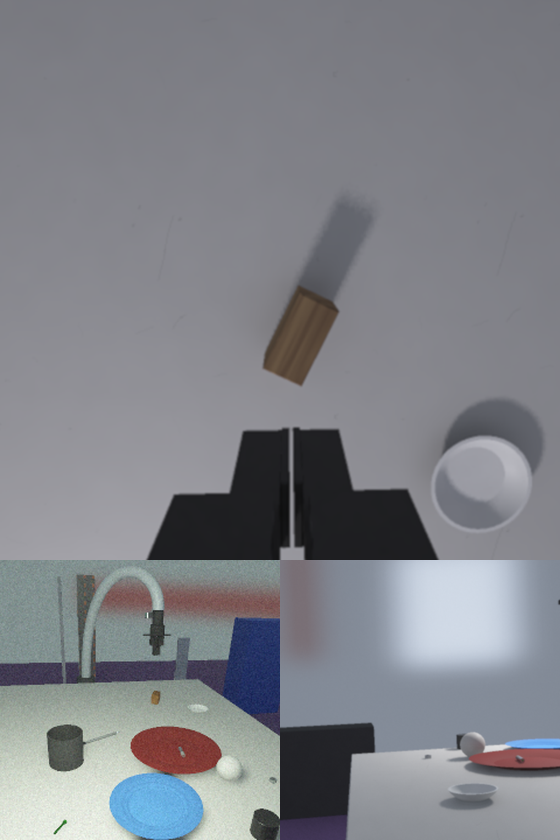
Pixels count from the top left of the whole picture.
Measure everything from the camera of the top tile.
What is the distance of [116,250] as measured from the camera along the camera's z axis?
13.20 inches

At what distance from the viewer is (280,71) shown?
319 millimetres

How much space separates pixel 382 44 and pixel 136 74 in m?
0.176

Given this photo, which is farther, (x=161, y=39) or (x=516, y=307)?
(x=516, y=307)

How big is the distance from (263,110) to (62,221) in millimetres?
165

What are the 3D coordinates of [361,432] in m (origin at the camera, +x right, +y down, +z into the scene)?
(0.065, 0.120, 0.352)

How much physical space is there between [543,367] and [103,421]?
345 millimetres

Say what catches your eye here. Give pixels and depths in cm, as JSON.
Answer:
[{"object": "block", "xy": [301, 335], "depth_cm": 30.1}, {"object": "bowl", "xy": [481, 485], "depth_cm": 35.3}]

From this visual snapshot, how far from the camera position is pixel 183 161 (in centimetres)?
32.7

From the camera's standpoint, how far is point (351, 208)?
0.331 metres

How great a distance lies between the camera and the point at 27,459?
355 mm

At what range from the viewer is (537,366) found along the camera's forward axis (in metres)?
0.345

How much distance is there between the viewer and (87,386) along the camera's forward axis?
34.8 cm

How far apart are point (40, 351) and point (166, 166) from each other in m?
0.167

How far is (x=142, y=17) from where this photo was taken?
315 millimetres

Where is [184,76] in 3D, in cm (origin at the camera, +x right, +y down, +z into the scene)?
(-6.7, -14.4, 32.0)
